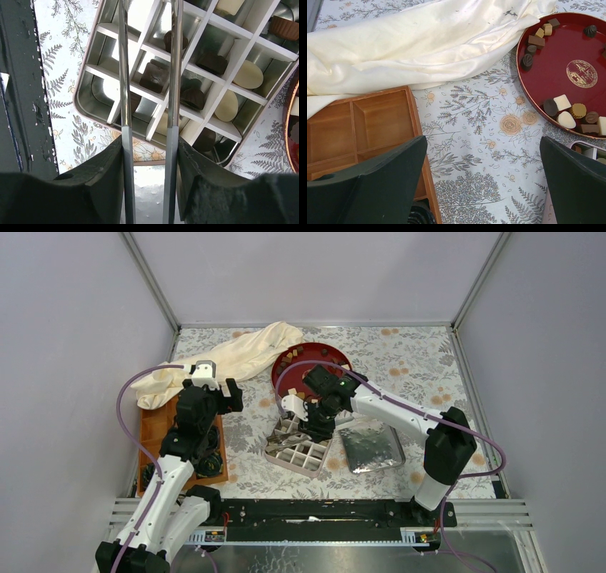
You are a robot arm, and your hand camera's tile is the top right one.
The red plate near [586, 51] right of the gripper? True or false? True
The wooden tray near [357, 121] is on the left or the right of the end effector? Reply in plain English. From the hand's current position, the wooden tray near [357, 121] is to the left.
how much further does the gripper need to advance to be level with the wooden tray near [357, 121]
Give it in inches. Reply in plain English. Depth-wise, along the approach, the wooden tray near [357, 121] lies in front of the fingers by 4.3 in.
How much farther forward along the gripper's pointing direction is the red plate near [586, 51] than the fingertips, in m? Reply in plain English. The gripper's remaining advance to be level with the red plate near [586, 51] is 0.318 m.
